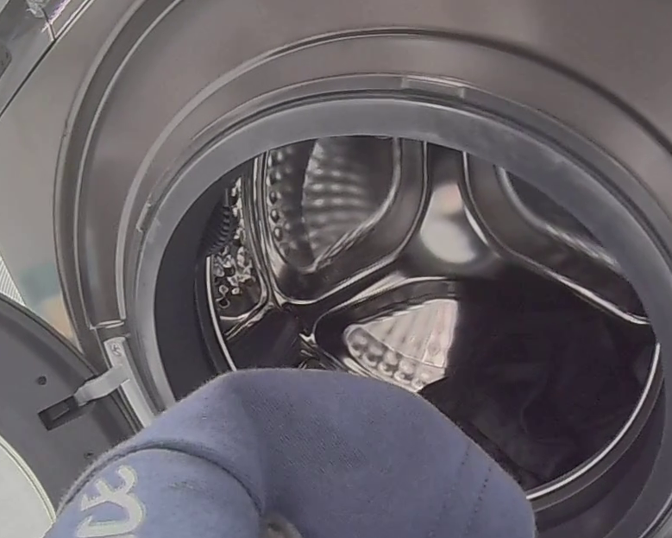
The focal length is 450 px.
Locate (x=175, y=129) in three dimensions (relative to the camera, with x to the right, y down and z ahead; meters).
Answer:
(-0.076, -0.069, 0.205)

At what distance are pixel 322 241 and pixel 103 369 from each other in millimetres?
304

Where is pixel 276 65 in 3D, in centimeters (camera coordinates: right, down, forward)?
(-2.1, -8.3, 17.4)

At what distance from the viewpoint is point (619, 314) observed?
39.1 cm

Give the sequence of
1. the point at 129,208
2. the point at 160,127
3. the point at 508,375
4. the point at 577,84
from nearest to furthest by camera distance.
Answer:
the point at 577,84 < the point at 160,127 < the point at 129,208 < the point at 508,375

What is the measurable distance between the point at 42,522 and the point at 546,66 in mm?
397

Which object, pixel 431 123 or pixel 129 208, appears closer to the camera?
pixel 431 123

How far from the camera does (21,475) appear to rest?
9.89 inches

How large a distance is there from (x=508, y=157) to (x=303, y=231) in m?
0.41

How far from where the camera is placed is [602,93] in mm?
137

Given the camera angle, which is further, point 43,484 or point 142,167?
point 43,484

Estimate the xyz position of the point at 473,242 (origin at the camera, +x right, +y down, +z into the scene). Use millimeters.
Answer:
(136, -26, 450)

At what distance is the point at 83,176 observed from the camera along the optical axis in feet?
0.79

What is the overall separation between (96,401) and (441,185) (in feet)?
1.19

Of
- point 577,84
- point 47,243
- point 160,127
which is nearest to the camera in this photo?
point 577,84

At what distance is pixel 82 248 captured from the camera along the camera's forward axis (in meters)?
0.27

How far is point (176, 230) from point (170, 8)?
0.370 feet

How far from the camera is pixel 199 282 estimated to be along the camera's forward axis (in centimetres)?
31.2

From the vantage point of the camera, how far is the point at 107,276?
273 mm

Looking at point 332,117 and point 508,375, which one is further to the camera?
point 508,375

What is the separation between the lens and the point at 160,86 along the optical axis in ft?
0.64

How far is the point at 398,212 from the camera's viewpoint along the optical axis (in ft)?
1.55

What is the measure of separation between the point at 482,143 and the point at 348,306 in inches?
16.57
